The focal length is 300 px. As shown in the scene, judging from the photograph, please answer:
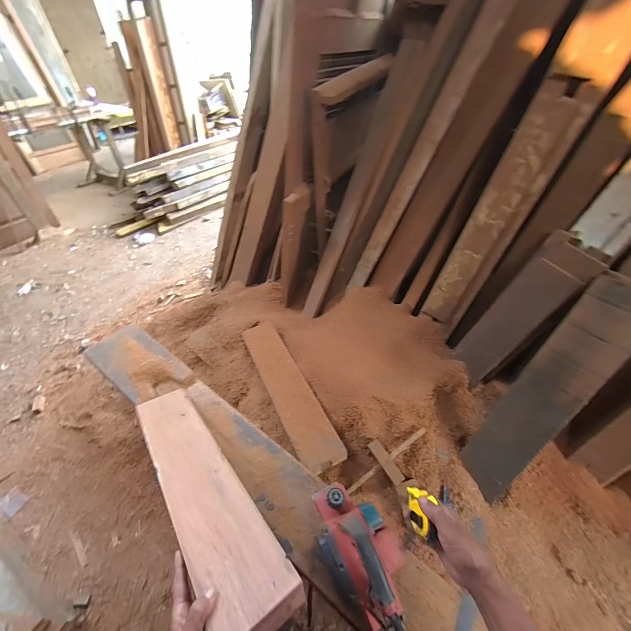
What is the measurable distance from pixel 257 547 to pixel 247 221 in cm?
143.6

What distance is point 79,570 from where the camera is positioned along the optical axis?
3.821ft

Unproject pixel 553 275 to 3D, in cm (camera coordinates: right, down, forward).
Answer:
(60.8, -10.3, 77.2)

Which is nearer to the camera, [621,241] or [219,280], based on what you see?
[621,241]

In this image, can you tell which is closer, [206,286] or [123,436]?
[123,436]

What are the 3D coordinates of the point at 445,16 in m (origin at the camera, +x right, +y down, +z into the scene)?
(0.340, -0.784, 0.792)

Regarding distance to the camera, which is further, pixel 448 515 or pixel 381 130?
pixel 381 130

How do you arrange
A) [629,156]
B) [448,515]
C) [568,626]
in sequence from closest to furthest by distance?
[448,515], [629,156], [568,626]

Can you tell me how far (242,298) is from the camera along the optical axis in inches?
65.19

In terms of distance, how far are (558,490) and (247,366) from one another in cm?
111.4

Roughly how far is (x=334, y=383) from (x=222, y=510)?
1.902 ft

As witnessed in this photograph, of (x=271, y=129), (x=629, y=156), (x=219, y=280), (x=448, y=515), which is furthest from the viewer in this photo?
(x=219, y=280)

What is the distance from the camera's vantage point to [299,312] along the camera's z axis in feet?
5.11

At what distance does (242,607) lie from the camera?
0.41 meters

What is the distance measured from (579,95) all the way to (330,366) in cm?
98.8

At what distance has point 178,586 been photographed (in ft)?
1.51

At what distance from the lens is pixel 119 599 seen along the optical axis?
1.12 metres

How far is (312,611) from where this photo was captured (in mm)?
1049

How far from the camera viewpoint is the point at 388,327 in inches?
45.68

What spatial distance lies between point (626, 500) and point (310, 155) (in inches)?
58.37

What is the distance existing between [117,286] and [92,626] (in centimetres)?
210.4

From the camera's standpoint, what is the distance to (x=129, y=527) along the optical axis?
125.6 cm

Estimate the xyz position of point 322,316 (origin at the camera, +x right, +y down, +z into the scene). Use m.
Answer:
(0.031, 0.005, 1.399)
